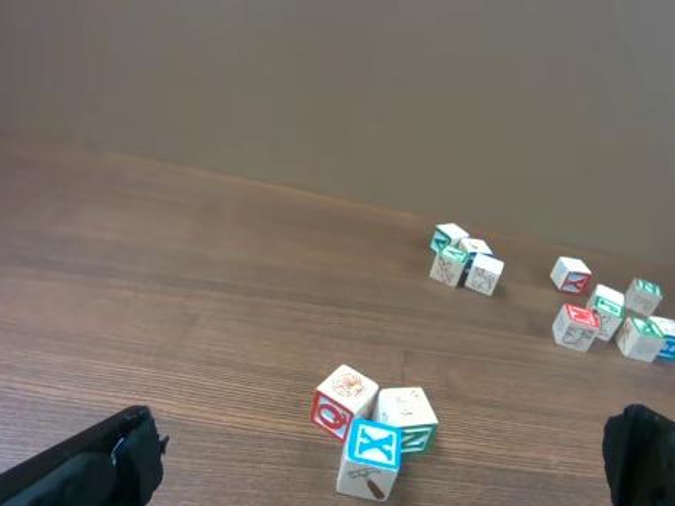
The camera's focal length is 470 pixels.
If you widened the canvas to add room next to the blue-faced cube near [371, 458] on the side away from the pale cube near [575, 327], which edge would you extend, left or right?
left
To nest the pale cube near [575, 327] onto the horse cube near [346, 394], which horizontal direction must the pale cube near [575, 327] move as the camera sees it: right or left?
left
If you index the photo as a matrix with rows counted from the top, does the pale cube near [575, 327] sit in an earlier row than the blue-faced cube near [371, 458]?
yes
